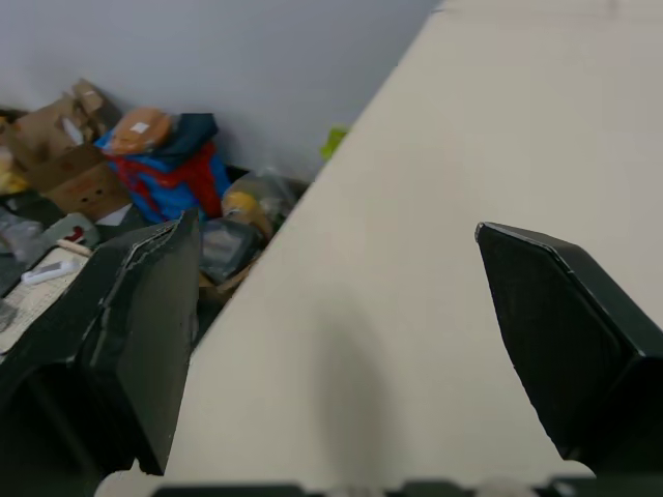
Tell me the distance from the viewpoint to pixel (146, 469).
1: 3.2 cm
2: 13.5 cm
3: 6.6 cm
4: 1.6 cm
3: 6.6 cm
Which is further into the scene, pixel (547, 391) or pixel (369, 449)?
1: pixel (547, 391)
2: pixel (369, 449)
2: pixel (369, 449)
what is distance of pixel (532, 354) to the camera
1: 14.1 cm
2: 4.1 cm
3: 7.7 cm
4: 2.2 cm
3: 7.7 cm
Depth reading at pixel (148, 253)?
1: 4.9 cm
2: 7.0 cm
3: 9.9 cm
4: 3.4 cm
2: 7.0 cm
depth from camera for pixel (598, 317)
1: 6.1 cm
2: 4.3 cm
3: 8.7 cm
1: 6.1 cm
